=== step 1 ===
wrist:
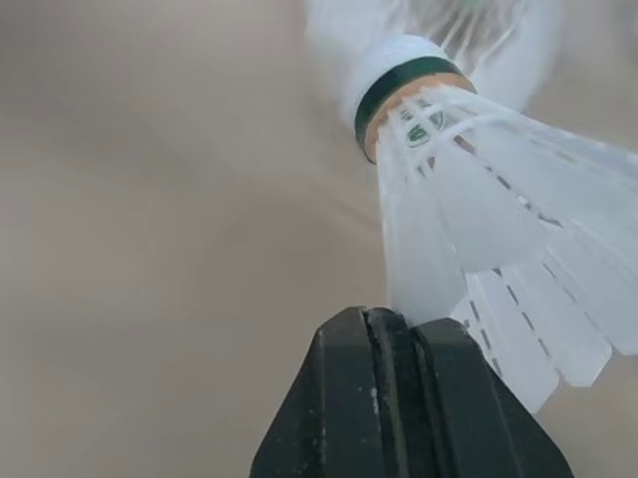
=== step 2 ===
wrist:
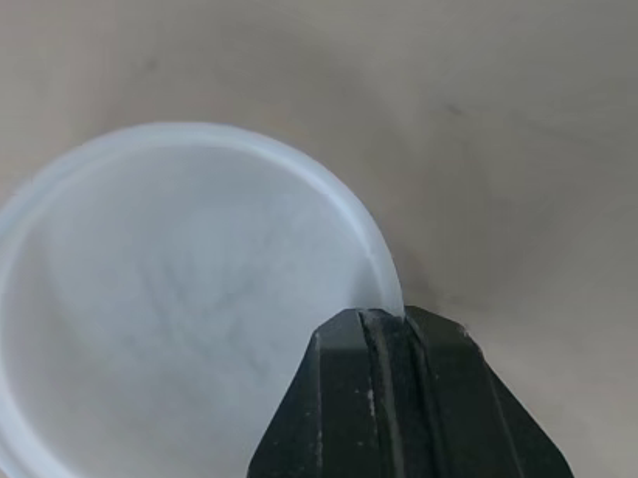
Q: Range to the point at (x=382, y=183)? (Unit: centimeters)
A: 9.6 cm
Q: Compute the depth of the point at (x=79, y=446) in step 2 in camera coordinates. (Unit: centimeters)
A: 9.7 cm
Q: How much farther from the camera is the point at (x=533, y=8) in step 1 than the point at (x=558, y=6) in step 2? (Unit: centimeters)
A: 9.2 cm
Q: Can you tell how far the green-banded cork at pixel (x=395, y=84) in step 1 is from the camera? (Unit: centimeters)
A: 12.1 cm
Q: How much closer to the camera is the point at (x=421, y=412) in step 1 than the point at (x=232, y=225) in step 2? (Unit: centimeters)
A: 3.2 cm
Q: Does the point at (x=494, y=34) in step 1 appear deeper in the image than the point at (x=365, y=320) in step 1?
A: Yes
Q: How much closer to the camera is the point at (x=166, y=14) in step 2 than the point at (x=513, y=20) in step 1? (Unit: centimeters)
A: 8.1 cm
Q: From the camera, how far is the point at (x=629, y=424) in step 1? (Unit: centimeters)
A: 11.3 cm
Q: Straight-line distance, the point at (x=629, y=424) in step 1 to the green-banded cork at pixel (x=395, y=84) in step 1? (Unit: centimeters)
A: 8.0 cm
